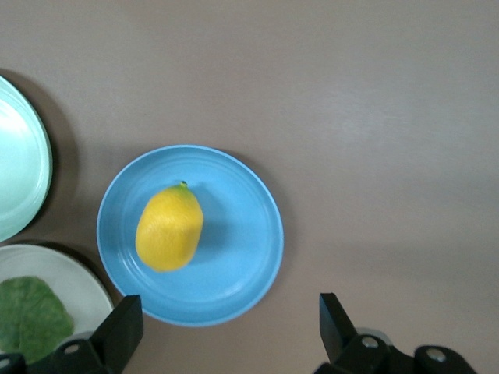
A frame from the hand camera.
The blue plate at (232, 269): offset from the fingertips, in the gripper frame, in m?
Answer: The TCP reaches the blue plate at (232, 269) after a tool-frame translation of 0.01 m to the left, 0.05 m down and 0.17 m forward.
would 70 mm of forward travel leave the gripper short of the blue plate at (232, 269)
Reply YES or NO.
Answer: YES
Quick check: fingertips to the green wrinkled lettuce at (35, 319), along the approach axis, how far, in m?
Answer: 0.17 m.
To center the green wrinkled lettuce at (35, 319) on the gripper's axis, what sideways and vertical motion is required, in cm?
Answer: It's 24 cm to the left and 11 cm down in the gripper's frame.
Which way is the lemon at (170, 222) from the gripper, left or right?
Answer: Left, that's it.
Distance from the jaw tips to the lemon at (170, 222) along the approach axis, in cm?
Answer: 12 cm along the approach axis.
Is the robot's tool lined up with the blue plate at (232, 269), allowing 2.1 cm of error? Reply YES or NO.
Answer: NO
